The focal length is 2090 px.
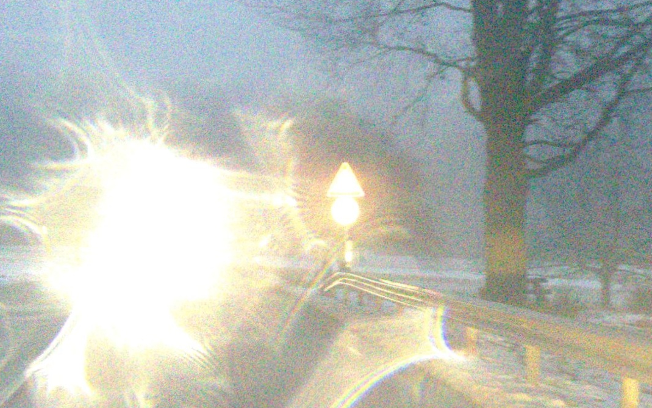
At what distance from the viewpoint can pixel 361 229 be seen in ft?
151

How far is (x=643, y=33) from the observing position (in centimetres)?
2562

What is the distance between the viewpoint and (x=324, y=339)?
45876mm

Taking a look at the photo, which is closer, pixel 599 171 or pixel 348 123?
pixel 599 171

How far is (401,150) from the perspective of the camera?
45832 millimetres

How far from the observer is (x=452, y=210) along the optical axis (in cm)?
4568

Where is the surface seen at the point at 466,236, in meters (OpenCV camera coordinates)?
(3.07, 0.72, 45.68)

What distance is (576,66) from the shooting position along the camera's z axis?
23.5 meters

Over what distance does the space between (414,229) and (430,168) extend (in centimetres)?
141

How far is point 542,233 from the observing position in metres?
29.1

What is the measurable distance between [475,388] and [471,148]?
90.8 ft

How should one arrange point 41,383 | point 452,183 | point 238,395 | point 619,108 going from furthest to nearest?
point 452,183 → point 619,108 → point 41,383 → point 238,395

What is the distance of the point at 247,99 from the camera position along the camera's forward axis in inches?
1806

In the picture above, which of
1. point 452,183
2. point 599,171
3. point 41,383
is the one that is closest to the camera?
point 41,383

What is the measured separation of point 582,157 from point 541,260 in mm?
2124

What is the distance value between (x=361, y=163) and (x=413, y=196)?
137 centimetres

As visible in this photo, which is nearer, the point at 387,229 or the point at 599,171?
the point at 599,171

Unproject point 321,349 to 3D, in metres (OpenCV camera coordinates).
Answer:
(-0.10, 3.16, 45.87)

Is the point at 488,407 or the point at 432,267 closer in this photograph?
the point at 488,407

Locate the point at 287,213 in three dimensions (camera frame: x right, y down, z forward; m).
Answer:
(-0.85, 0.20, 45.96)

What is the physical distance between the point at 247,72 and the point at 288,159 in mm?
2088

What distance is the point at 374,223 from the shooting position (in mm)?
45794

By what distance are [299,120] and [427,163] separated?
9.72 ft
